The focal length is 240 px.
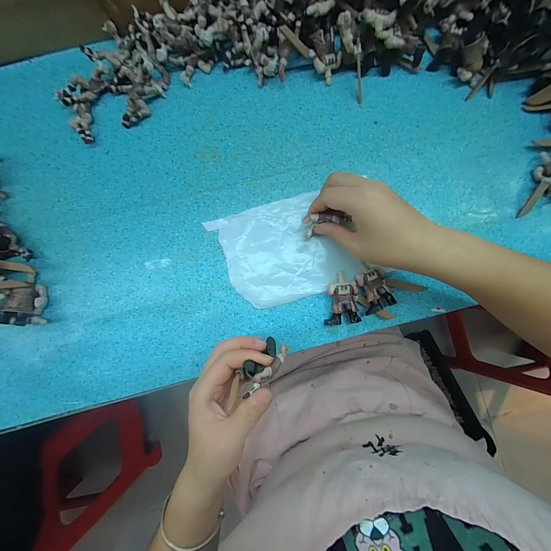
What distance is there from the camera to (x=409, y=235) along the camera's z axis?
202mm

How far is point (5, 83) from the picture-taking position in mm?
287

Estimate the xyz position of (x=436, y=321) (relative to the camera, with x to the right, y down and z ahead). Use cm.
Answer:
(66.9, 18.9, 99.5)

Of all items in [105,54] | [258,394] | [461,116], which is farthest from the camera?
[461,116]

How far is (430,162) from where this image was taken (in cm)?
29.0

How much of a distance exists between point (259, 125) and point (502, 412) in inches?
51.52

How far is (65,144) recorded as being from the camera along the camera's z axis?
0.28 metres

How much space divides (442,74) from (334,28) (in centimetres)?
14.4

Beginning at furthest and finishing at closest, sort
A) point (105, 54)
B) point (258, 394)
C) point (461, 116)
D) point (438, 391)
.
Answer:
1. point (438, 391)
2. point (461, 116)
3. point (105, 54)
4. point (258, 394)

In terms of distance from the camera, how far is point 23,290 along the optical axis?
0.872 ft

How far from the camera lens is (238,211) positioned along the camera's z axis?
0.29 meters

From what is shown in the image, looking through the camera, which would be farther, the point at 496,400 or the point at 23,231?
the point at 496,400

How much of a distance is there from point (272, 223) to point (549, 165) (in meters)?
0.33

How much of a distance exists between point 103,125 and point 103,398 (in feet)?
1.06

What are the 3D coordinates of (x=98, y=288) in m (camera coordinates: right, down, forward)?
(-0.207, 0.016, 0.280)

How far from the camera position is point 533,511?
0.16 m

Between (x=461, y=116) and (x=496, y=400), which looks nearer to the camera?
(x=461, y=116)

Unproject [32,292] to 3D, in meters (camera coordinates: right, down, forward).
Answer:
(-0.270, 0.019, 0.266)

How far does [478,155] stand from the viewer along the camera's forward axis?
0.29 metres

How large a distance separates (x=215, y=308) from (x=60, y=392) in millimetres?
200

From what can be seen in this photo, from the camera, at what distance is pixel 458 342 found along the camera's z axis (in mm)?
873

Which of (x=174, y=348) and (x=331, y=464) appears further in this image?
(x=174, y=348)

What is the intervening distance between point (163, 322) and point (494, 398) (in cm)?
128.2
